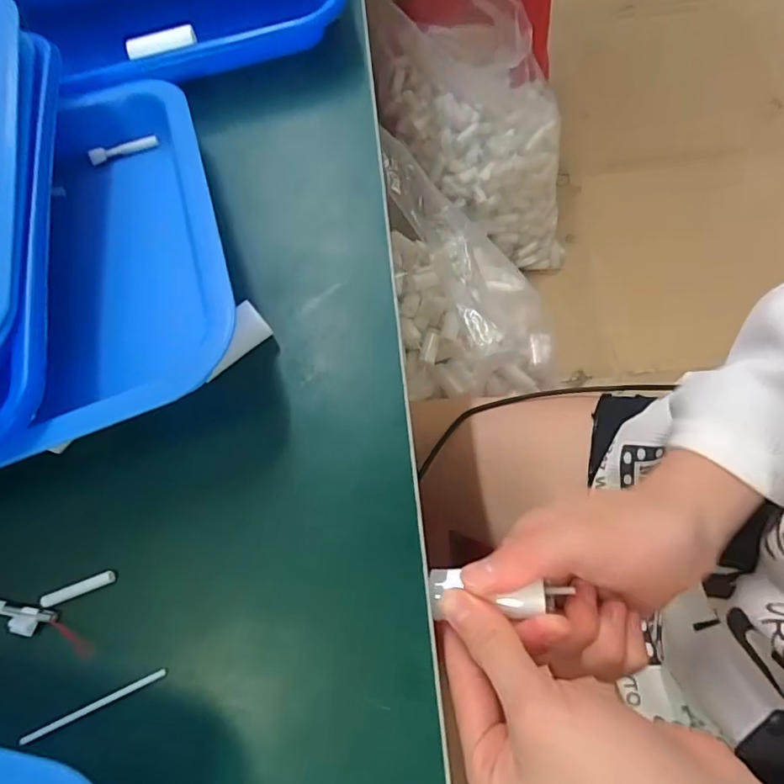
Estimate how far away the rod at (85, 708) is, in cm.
20.8
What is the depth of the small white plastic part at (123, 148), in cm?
30.7
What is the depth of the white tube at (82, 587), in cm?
22.4
